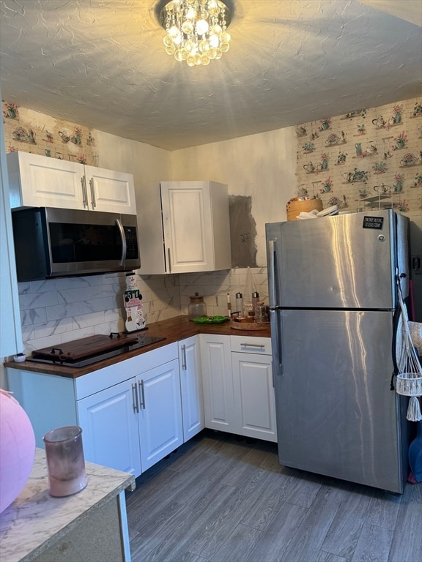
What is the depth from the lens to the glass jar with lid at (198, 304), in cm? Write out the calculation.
Edges: (196, 292), (196, 318)
Actual span parallel to the image plane ≈ 23.8 cm
Span in pixels = 318 − 292 = 26 px
Focal length ≈ 380 px
Depth = focal length × actual span ÷ span in pixels = 380 × 23.8 ÷ 26 = 347.8 cm
